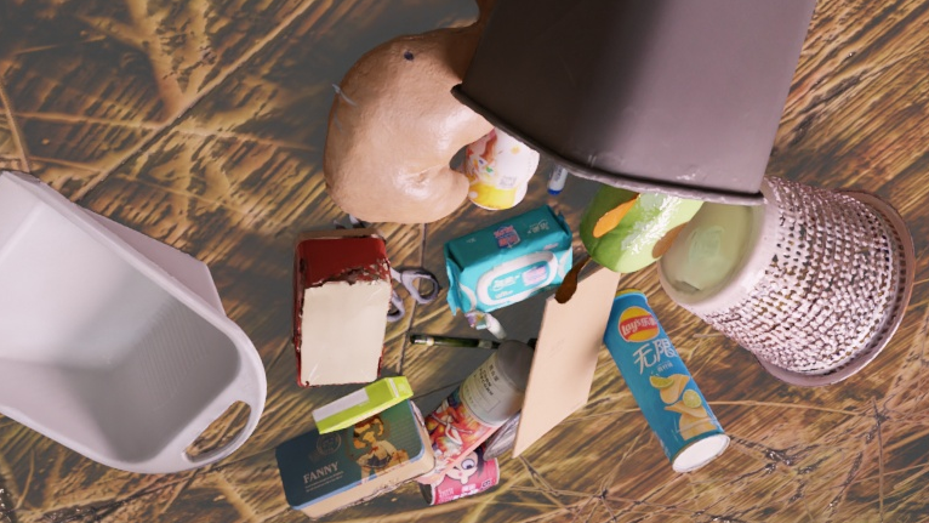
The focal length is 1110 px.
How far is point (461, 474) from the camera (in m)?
1.393
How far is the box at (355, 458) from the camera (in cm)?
127.3
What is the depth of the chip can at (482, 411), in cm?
129.8
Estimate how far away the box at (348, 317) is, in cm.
104.5
